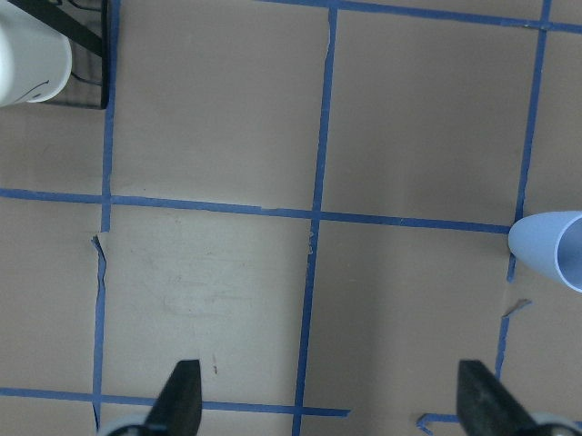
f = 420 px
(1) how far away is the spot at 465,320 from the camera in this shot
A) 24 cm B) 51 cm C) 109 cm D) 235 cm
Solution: B)
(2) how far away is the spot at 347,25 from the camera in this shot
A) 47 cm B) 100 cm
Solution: A)
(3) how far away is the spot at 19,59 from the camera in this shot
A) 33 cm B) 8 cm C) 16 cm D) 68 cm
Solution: A)
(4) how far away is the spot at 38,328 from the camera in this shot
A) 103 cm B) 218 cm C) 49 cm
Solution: C)
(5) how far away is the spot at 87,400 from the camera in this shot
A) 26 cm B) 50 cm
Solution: B)
